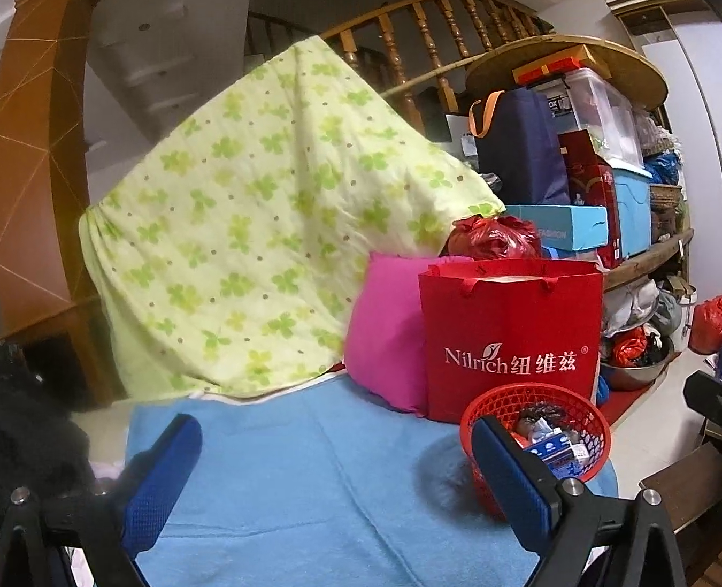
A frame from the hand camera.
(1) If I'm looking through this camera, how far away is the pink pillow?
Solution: about 0.766 m
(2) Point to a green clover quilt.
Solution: 255,223
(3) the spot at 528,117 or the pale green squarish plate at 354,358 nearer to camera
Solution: not visible
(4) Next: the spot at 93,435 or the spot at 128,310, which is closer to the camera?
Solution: the spot at 93,435
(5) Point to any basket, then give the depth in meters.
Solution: 578,423, 0.429 m
